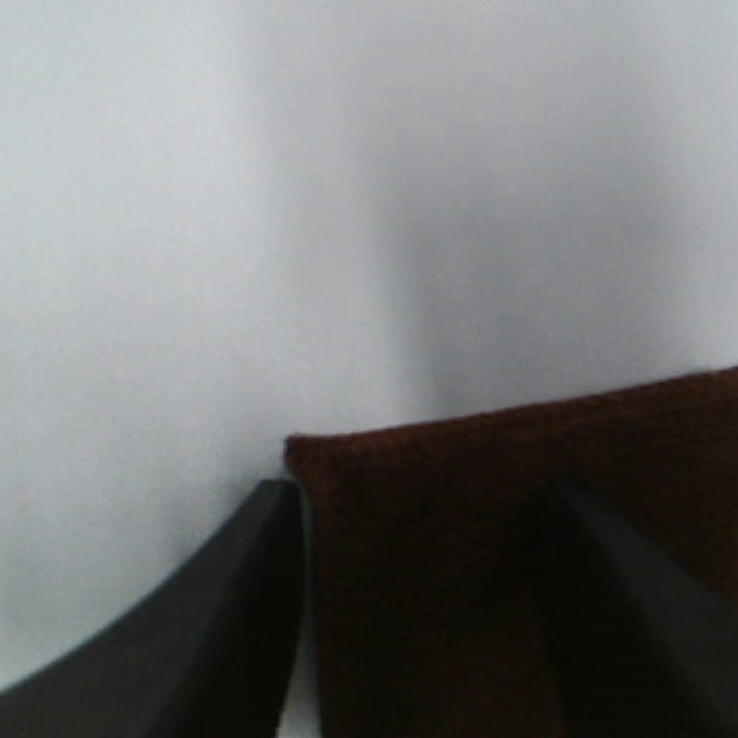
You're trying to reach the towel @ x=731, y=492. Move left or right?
right
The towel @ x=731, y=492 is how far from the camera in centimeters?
12.6
